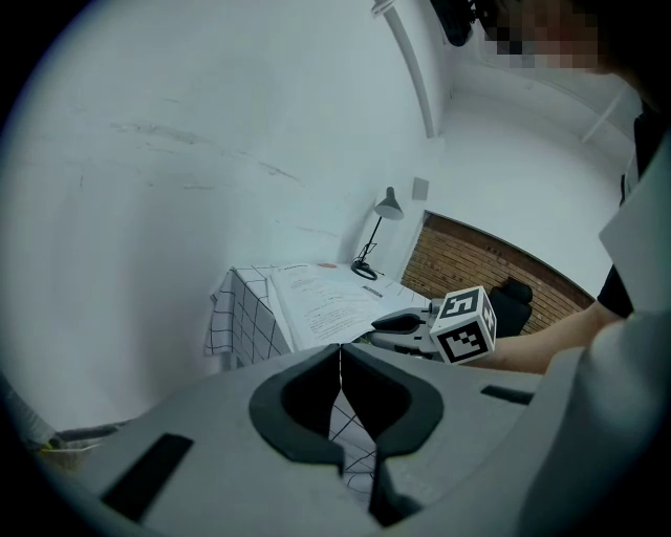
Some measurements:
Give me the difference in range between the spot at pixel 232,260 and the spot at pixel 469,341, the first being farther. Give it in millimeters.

approximately 264 mm

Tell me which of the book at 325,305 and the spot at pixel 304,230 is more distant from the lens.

the spot at pixel 304,230

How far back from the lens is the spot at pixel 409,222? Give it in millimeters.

approximately 1501 mm

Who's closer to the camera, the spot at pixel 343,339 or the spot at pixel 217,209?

the spot at pixel 343,339

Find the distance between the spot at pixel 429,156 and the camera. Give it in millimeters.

approximately 1301 mm

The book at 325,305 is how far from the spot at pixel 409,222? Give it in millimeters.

approximately 1509 mm

